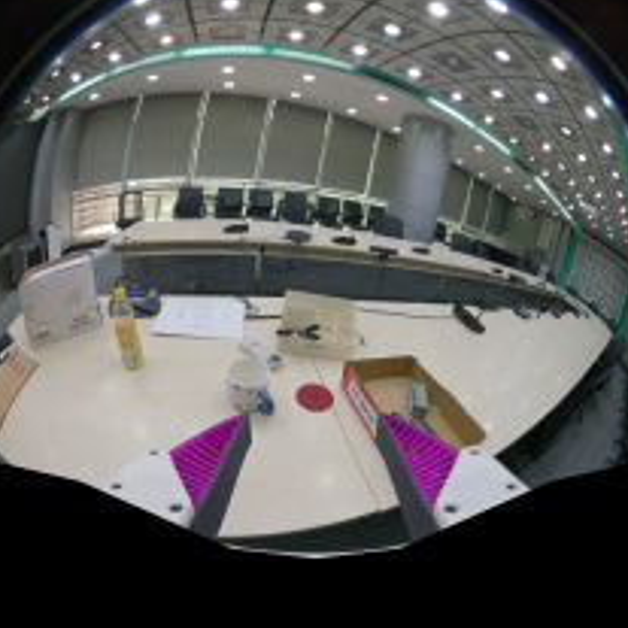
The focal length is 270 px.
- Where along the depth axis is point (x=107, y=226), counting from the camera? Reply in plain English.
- 3.82 m, roughly.
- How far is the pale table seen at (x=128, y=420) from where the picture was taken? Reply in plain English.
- The pale table seen at (x=128, y=420) sits about 0.42 m away.
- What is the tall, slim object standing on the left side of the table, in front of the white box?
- It is a plastic bottle of yellow drink with an orange-yellow cap.
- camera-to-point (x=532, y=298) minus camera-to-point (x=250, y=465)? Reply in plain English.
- About 3.92 m further away.
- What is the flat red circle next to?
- The red circle is on the table next to the mug.
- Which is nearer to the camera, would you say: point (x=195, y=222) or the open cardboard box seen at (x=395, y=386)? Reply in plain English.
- The open cardboard box seen at (x=395, y=386) is closer to the camera.
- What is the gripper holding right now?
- Nothing
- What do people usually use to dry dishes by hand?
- A dish towel
